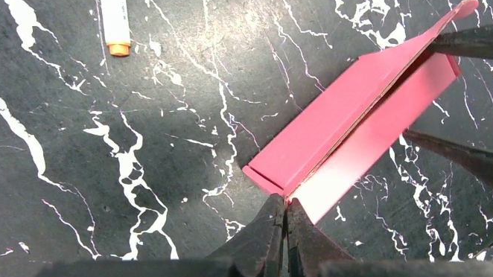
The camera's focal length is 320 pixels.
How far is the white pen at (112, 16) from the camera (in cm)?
17.2
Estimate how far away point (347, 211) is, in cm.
27.2
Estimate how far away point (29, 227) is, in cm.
19.5
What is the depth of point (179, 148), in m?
0.216
